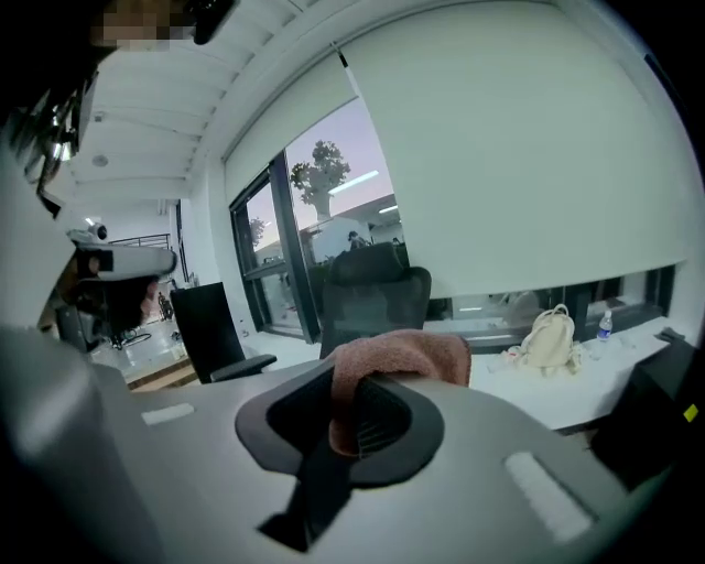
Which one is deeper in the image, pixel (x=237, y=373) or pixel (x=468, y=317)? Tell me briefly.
Pixel (x=468, y=317), I'd say.

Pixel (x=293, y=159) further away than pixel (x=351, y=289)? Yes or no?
yes

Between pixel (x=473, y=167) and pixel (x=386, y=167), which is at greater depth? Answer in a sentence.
Pixel (x=386, y=167), it's more distant.

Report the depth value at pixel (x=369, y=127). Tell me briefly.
69.8 cm, roughly.

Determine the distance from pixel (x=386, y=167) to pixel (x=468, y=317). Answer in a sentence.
That's roughly 103.1 cm.

